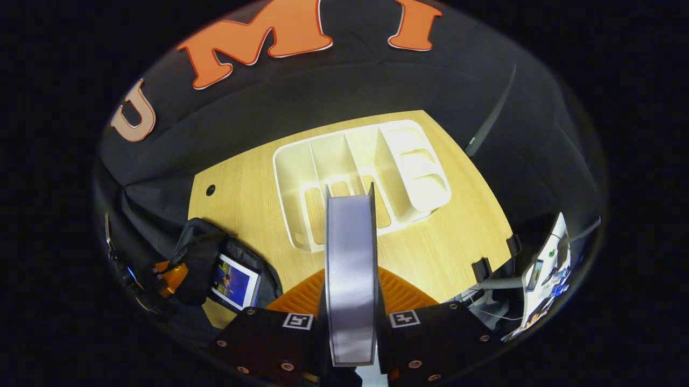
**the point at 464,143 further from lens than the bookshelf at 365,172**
yes

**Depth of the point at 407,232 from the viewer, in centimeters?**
41.2 centimeters

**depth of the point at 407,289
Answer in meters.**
0.098 meters

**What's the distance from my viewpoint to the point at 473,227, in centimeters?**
39.4 centimeters

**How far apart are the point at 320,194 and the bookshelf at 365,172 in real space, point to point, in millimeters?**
155 millimeters

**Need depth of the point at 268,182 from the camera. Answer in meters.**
0.525 meters

